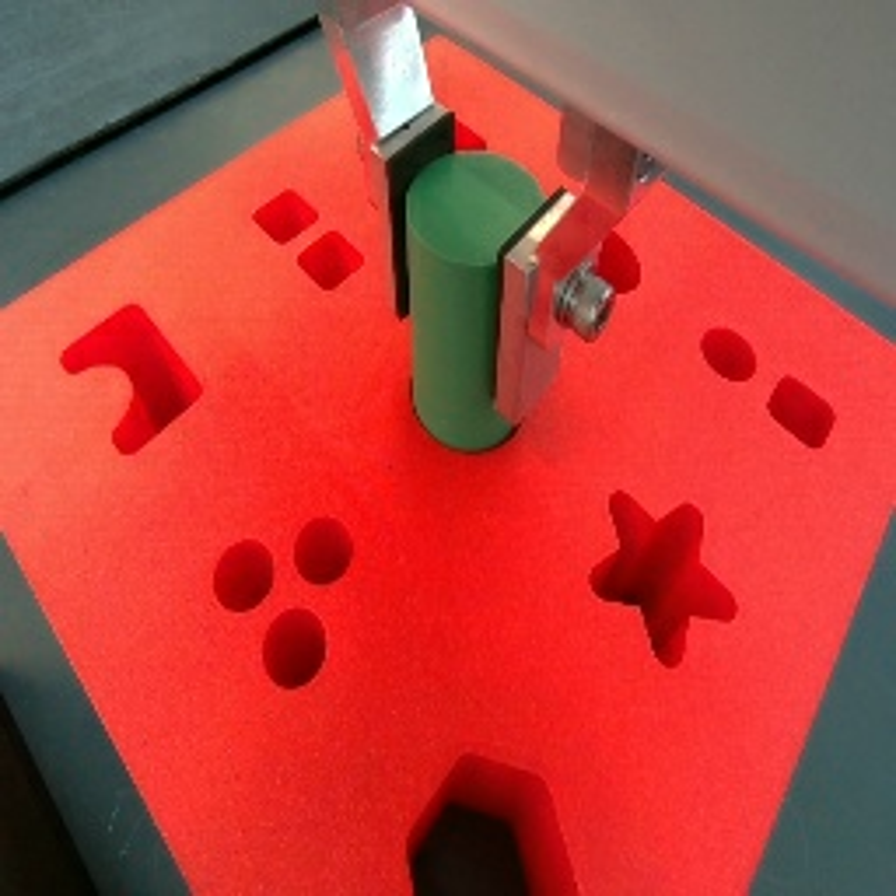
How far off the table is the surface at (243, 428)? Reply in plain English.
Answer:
Its height is 1.9 inches.
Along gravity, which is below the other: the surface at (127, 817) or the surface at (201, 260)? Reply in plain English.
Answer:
It's the surface at (127, 817).
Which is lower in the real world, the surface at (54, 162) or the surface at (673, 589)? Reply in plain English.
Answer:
The surface at (54, 162) is lower.
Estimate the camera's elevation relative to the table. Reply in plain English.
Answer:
The camera is at 6.9 inches.
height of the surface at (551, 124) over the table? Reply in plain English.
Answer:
It's 1.8 inches up.
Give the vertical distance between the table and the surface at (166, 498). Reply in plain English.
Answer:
It's 1.9 inches up.
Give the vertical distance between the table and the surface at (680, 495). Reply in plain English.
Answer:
Its height is 1.9 inches.
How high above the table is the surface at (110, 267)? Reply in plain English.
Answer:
It's 1.8 inches up.
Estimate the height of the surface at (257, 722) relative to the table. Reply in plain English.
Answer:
Its height is 1.9 inches.
